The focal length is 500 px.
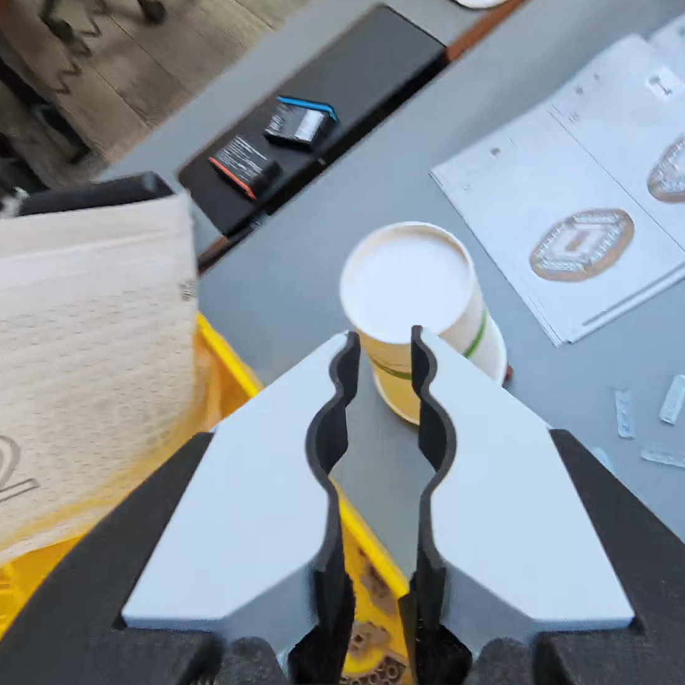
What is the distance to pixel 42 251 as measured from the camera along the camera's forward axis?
0.231 meters

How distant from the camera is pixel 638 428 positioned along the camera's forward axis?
0.286 metres

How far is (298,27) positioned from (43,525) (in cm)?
48.4

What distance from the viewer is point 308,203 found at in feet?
1.416

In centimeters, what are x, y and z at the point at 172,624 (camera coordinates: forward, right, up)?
(6.4, -2.1, -3.6)

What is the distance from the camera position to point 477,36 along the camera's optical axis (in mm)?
457

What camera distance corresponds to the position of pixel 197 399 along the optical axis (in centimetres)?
31.6

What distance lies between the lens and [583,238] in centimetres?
34.3

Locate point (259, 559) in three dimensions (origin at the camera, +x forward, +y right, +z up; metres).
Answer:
(0.071, -0.011, -0.031)

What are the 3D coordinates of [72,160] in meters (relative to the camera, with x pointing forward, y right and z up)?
(1.742, -0.846, 0.568)

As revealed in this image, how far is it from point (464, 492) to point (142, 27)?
224.0 centimetres

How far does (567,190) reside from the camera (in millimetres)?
361

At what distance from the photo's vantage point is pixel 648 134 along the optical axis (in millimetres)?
345

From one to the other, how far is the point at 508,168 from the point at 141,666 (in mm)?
397

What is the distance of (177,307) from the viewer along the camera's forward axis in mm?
278
